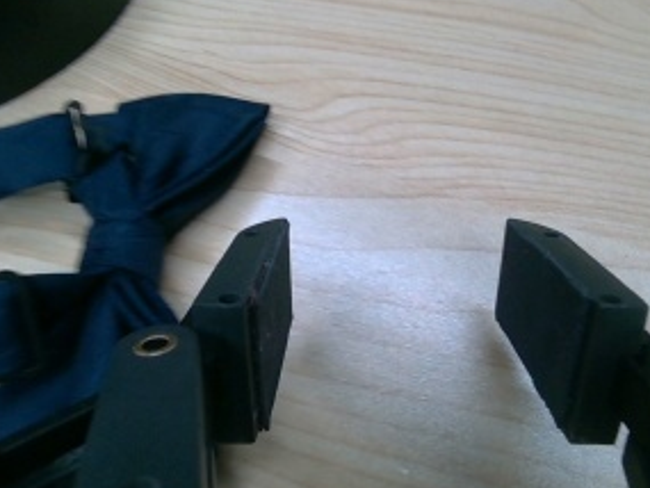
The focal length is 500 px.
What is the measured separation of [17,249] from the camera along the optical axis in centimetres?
14.0

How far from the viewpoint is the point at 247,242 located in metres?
0.092

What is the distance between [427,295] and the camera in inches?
4.79

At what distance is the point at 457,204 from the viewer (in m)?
0.133

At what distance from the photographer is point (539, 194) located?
0.132 meters

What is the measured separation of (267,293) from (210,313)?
0.012 m

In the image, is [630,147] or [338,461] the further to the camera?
[630,147]

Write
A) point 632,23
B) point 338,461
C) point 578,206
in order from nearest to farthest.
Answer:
point 338,461, point 578,206, point 632,23

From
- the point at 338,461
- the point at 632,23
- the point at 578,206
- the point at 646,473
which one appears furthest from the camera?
the point at 632,23

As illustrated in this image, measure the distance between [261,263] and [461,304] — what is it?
0.058 metres

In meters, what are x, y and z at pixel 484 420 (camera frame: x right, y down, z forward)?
(0.035, 0.039, 0.107)

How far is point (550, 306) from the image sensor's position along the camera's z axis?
0.078 meters

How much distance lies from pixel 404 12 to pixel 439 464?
0.481 ft

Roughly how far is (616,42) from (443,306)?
0.369 feet

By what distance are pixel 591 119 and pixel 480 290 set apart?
6.7 centimetres

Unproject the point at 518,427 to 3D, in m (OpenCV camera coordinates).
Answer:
(0.042, 0.040, 0.105)

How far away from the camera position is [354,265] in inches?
5.02

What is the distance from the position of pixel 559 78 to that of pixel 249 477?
143mm

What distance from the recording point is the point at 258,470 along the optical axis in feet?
0.350

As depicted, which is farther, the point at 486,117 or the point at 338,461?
the point at 486,117

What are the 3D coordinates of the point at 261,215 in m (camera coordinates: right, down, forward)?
(-0.017, -0.008, 0.137)

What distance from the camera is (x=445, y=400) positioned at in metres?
0.110

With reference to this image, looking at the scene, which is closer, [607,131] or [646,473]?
[646,473]
